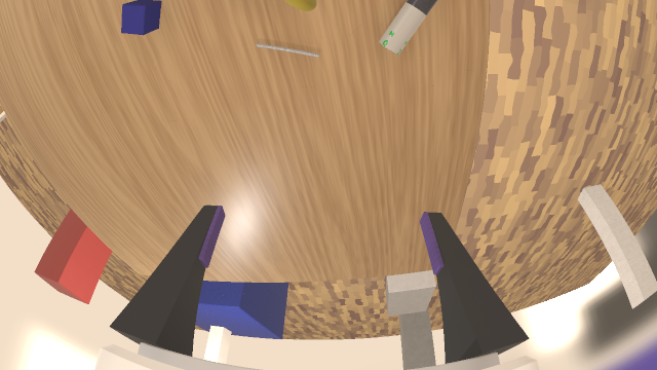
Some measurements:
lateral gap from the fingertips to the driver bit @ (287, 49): left by 36 millimeters
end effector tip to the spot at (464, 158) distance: 254 millimeters
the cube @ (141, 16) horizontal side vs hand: left
